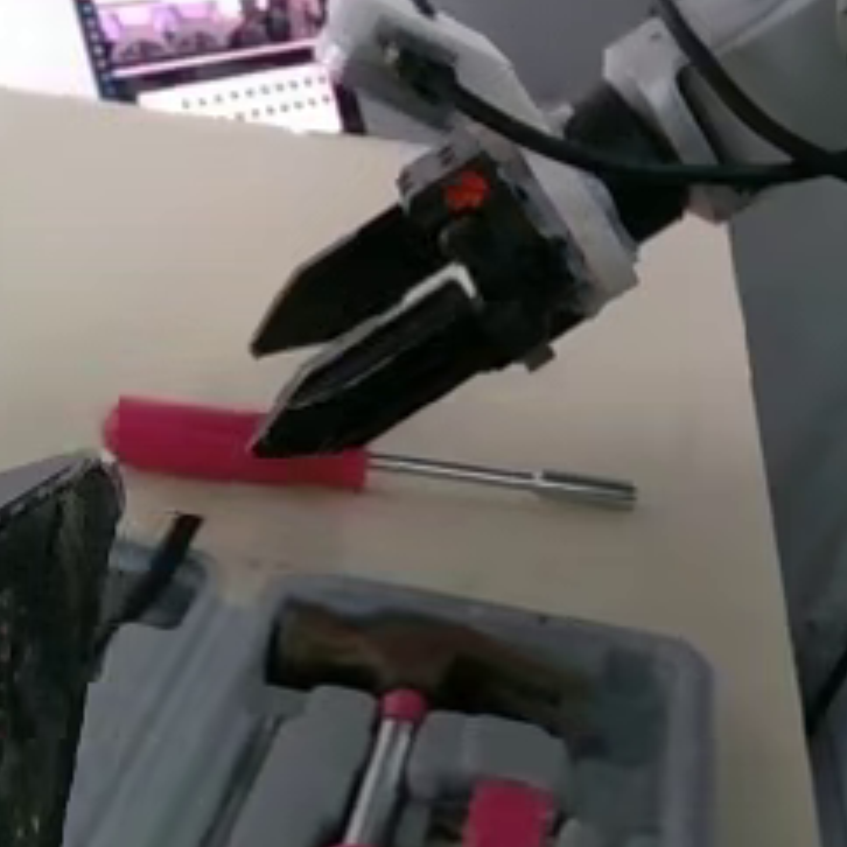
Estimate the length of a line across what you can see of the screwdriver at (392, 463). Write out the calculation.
Physical span ≈ 16.7 cm
Opposite edges: (103, 429), (634, 493)
Span in the image = sqrt((634 - 103)^2 + (493 - 429)^2) = 535 px
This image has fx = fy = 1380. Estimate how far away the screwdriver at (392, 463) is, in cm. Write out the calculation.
Depth = focal length * physical span / span in the image = 1380 * 16.7 / 535 = 43.1 cm
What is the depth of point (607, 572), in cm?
39.8
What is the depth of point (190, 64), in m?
1.098
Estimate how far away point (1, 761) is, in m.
0.078
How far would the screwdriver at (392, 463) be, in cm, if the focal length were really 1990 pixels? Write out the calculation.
Depth = focal length * physical span / span in the image = 1990 * 16.7 / 535 = 62.1 cm
